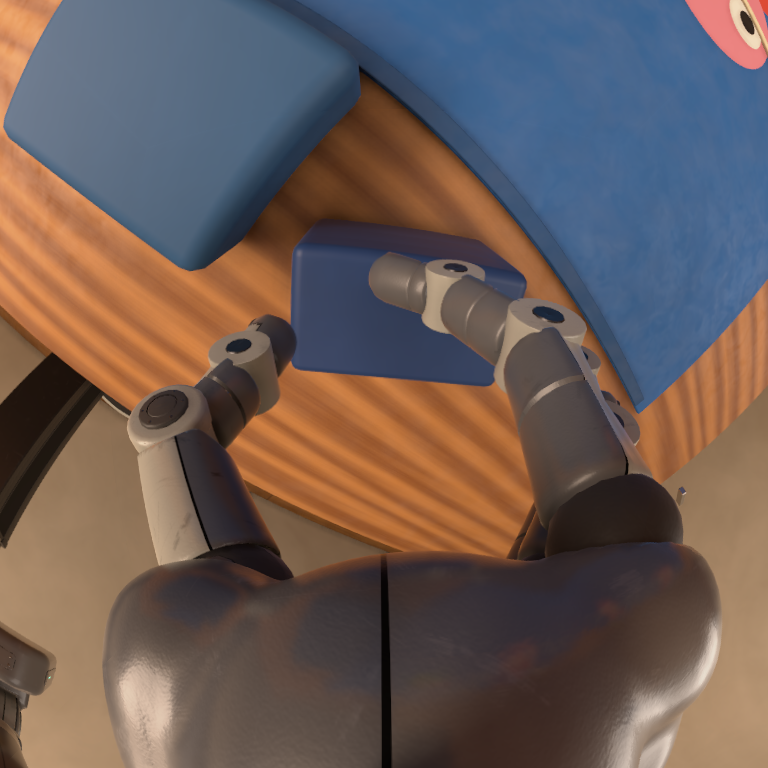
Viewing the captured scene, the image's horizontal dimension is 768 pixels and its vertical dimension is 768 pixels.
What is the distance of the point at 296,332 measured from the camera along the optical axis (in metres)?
0.218

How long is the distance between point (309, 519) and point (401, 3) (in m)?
1.993

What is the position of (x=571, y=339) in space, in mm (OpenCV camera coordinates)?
(48, -11, 80)

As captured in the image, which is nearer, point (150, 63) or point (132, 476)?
point (150, 63)

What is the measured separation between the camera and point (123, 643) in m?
0.028

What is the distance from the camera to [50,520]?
0.796 metres

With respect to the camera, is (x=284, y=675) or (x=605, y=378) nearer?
(x=284, y=675)

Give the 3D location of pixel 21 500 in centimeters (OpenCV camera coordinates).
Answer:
(-77.2, 24.8, 42.5)

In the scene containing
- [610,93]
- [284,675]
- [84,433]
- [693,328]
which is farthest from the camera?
[84,433]

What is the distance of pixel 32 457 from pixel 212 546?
2.545 ft

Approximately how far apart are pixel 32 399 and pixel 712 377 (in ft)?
4.184

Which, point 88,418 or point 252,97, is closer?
point 252,97

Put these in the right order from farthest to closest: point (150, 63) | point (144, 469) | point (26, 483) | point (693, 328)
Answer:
point (26, 483) → point (693, 328) → point (150, 63) → point (144, 469)

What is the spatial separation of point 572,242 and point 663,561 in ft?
1.082

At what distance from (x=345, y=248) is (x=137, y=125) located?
0.162 meters

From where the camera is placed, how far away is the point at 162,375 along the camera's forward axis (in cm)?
35.7

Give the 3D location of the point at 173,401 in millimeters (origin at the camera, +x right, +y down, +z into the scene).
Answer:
(-65, 5, 95)

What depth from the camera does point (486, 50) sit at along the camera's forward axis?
0.181 m

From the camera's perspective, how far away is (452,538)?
586 mm

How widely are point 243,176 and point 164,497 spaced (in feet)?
0.588

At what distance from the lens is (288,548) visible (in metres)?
1.576

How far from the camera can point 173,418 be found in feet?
0.296

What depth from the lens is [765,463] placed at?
0.900 meters
